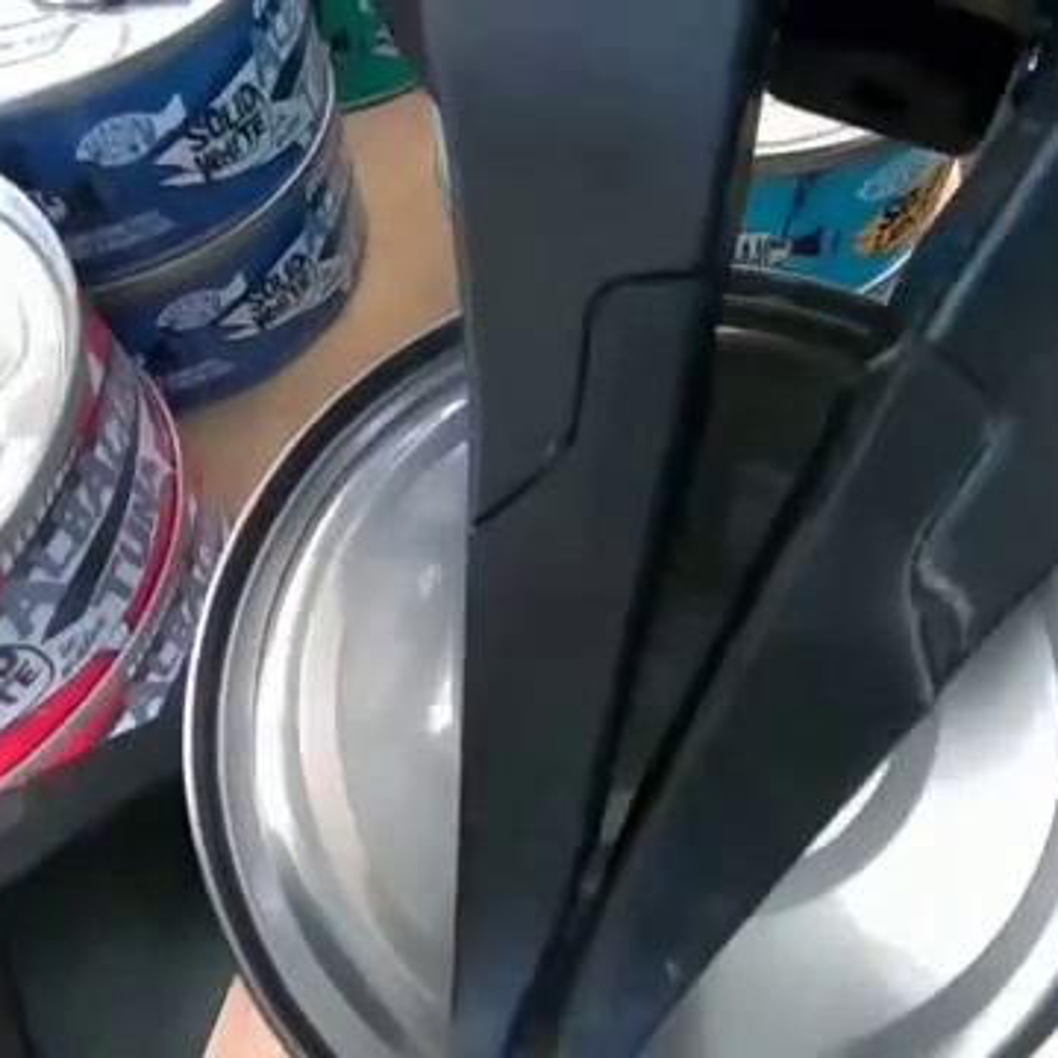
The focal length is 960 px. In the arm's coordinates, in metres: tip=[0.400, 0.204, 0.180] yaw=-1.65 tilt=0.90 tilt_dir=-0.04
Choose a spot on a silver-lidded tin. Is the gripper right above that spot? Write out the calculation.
Silver-lidded tin: at (377, 733)
Going straight down, the gripper lands at: (678, 704)
Offset right in the picture ≈ -0.026 m
Offset up in the picture ≈ -0.014 m
Picture right, in the arm's axes = (cos(yaw), sin(yaw)) = (cos(-1.65), sin(-1.65)) = (-0.079, -0.997)
Picture up, in the arm's axes = (-sin(yaw), cos(yaw)) = (0.997, -0.079)
Move = offset right · picture right + offset up · picture up = -0.026 · (-0.079, -0.997) + (-0.014) · (0.997, -0.079) = (-0.012, 0.027) m
Target = tip + move = (0.400, 0.204) + (-0.012, 0.027) = (0.388, 0.231) m
Length of the move = √((-0.012)² + 0.027²) = 0.030 m
Lined up (within 0.02 m)? 0.030 ≥ 0.02, so no
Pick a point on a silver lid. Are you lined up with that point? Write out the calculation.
Silver lid: at (351, 648)
Going straight down, the gripper lands at: (678, 704)
Offset right in the picture ≈ -0.028 m
Offset up in the picture ≈ -0.007 m, ignoring height (the point only appears above the landing spot because of the viewpoint)
Picture right, in the arm's axes = (cos(yaw), sin(yaw)) = (cos(-1.65), sin(-1.65)) = (-0.079, -0.997)
Picture up, in the arm's axes = (-sin(yaw), cos(yaw)) = (0.997, -0.079)
Move = offset right · picture right + offset up · picture up = -0.028 · (-0.079, -0.997) + (-0.007) · (0.997, -0.079) = (-0.005, 0.028) m
Target = tip + move = (0.400, 0.204) + (-0.005, 0.028) = (0.395, 0.232) m
Length of the move = √((-0.005)² + 0.028²) = 0.028 m
Lined up (within 0.02 m)? 0.028 ≥ 0.02, so no
